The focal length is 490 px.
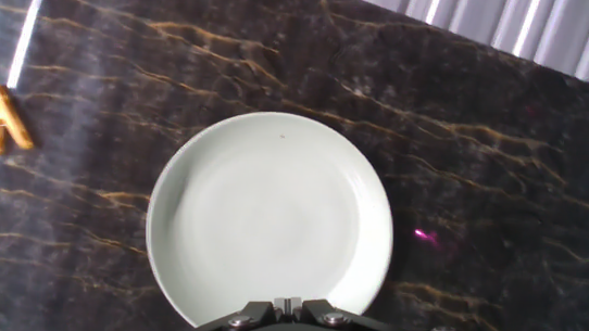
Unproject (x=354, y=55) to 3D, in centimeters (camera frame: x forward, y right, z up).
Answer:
(41.2, 5.0, 9.2)

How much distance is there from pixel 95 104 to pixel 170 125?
63mm

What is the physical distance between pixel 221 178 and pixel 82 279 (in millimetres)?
151

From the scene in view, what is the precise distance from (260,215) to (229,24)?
0.162 metres

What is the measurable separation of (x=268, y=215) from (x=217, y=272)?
6.8cm

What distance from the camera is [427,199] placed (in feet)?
1.407

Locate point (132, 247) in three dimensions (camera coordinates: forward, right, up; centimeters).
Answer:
(42.5, -14.0, -7.1)

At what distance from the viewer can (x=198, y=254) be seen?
1.389ft

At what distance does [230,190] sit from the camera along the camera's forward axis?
419 millimetres

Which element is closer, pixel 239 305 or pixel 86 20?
pixel 86 20

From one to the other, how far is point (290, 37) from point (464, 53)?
14.7 centimetres

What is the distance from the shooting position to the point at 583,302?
445 millimetres

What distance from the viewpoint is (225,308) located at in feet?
1.407

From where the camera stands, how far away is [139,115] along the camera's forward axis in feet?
1.347

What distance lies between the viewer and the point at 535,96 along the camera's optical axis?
422 mm

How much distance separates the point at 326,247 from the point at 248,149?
11.1 cm

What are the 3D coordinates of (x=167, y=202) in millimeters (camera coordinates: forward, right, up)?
(404, -104, -30)

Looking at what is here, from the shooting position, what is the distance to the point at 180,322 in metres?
0.436

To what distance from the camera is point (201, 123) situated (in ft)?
1.356
